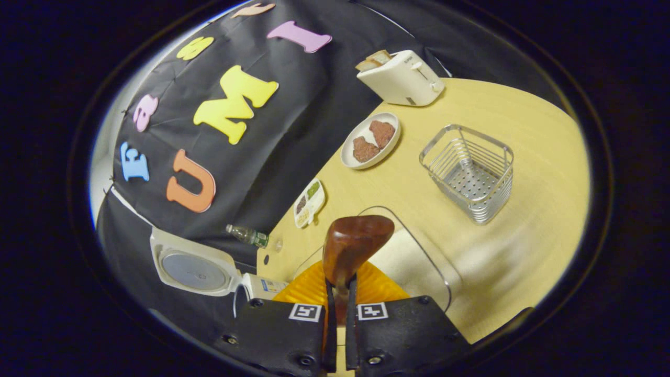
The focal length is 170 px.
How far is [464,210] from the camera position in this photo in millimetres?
187

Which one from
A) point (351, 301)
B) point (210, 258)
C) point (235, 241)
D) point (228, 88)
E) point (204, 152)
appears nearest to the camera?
point (351, 301)

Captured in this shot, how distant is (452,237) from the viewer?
190 mm

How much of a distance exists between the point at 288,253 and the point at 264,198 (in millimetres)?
367

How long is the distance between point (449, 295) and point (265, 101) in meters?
0.861

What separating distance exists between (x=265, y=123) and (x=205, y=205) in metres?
0.586

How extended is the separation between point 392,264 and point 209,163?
0.854 metres

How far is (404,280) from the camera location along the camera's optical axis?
0.209 meters

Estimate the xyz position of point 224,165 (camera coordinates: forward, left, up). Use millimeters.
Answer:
(655, 530, 140)

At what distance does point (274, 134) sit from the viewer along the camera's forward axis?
654mm

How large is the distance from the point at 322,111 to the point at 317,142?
0.525ft

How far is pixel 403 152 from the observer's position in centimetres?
35.9

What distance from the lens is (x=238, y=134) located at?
614mm

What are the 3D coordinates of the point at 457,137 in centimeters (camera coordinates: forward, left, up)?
(24.6, -23.3, 11.9)

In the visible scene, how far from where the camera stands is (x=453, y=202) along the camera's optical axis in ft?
0.700

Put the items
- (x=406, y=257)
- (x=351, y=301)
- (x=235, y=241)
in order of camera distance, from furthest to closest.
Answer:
(x=235, y=241) → (x=406, y=257) → (x=351, y=301)

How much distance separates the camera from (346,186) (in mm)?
477

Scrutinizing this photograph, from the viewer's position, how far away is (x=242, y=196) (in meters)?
0.744

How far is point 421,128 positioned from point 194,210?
1.102m

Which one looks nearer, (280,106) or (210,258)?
(210,258)

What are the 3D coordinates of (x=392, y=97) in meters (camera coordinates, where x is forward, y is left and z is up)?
(0.407, -0.168, 0.322)

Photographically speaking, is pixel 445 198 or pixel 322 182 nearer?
pixel 445 198

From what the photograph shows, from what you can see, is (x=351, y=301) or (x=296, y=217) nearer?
(x=351, y=301)
